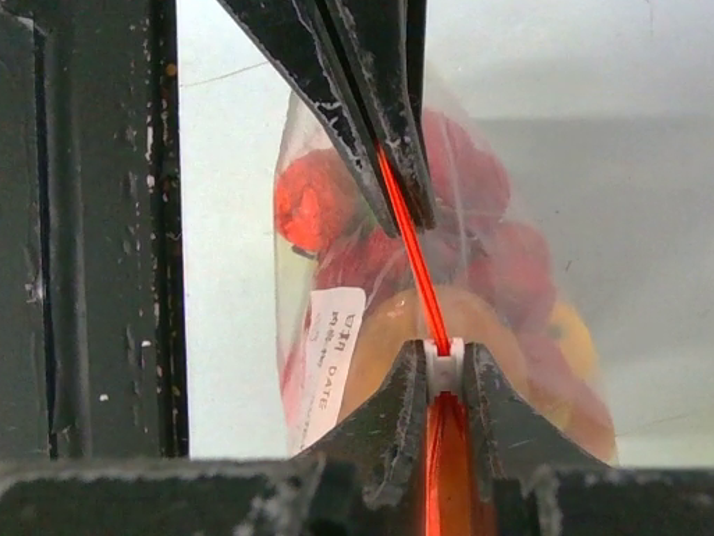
Question: Verify: the small white slider seen at 444,352 has smaller depth from the camera than pixel 667,56. Write 1 for yes and 0 for no.
Answer: 1

Question: Verify: pixel 401,128 has smaller depth from the camera than pixel 203,195. Write 1 for yes and 0 for no.
Answer: 1

Question: How far away does pixel 430,35 sit from the point where this was shot? Answer in centimetres. Round it. Don't use digits.
Answer: thirty-eight centimetres

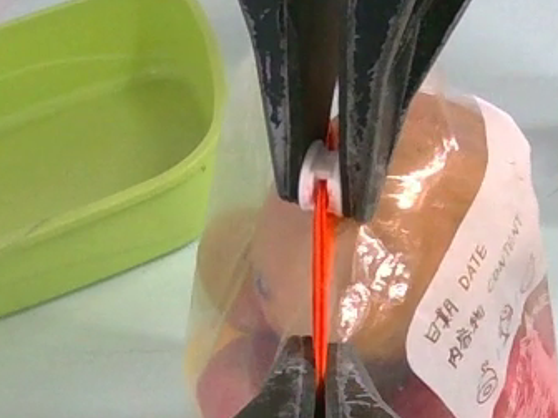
Question: Verify: pixel 509,170 has smaller depth from the camera than pixel 332,120. Write 1 for yes and 0 for no.
Answer: 0

Question: Verify: pixel 362,261 has smaller depth from the camera than pixel 384,14. Write 1 for yes and 0 for no.
Answer: 0

Question: How far away does the orange-red zipper seen at 318,261 sit from the point where this was shot? Answer in centimetres. Round it. Don't use digits.
Answer: fifteen centimetres

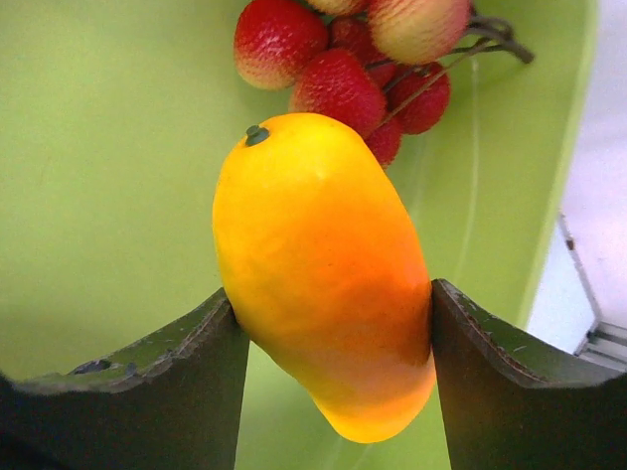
Question: Verify: pixel 412,120 has smaller depth from the camera than pixel 403,333. Write 1 for yes and 0 for no.
Answer: 0

Question: Verify: pixel 537,34 has smaller depth from the camera than pixel 400,274. Write 1 for yes and 0 for no.
Answer: 0

Question: How far away does pixel 152,268 sit from the point where this was shot? Answer in centimetres. Round it. Don't use digits.
Answer: nineteen centimetres

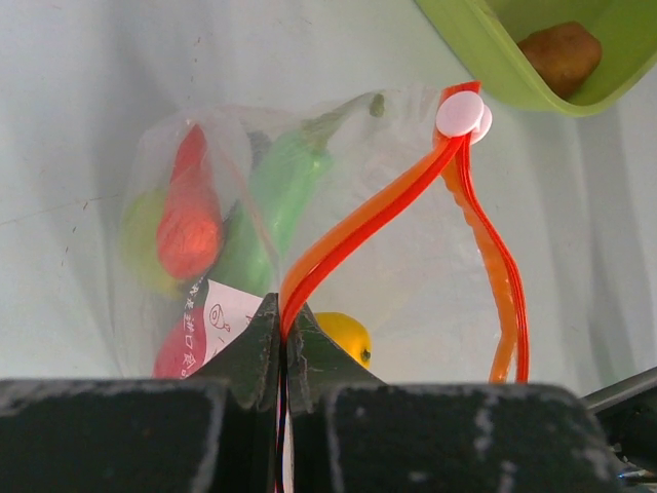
Question: Verify: pixel 632,419 has smaller depth from the camera than the zip-top bag seen at 408,298. Write 1 for yes and 0 for no.
Answer: 0

Question: Verify: pixel 88,200 has smaller depth from the camera than pixel 412,30. Write 1 for yes and 0 for no.
Answer: 1

Question: How far away does pixel 386,426 sit from the point where this was shot? Answer in centimetres. Round it. Don't use digits.
Answer: three centimetres

